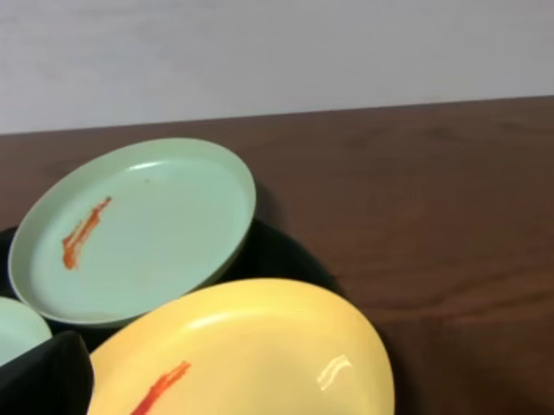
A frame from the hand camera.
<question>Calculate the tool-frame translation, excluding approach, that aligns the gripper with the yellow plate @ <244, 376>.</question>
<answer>Left: 0.044 meters, down: 0.139 meters</answer>
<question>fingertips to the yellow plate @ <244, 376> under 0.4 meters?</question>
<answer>Yes</answer>
